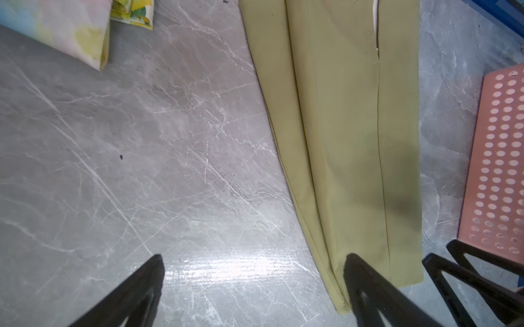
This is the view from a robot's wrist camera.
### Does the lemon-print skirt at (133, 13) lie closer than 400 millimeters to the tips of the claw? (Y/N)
Y

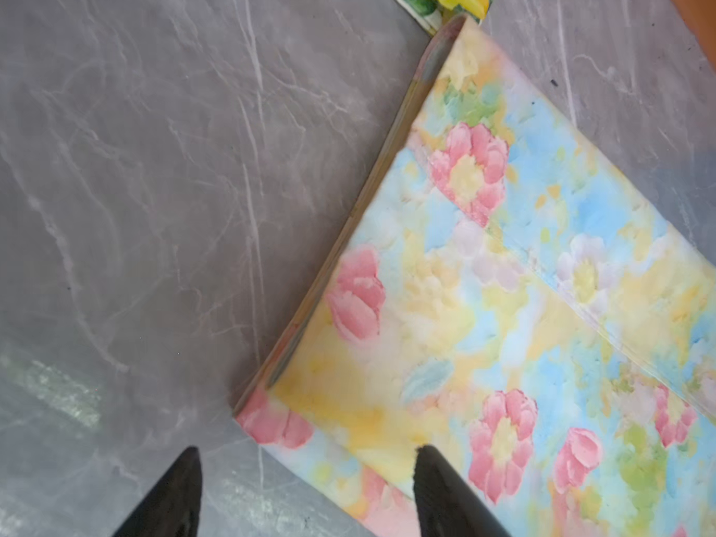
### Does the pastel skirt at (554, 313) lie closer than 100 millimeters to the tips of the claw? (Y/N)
N

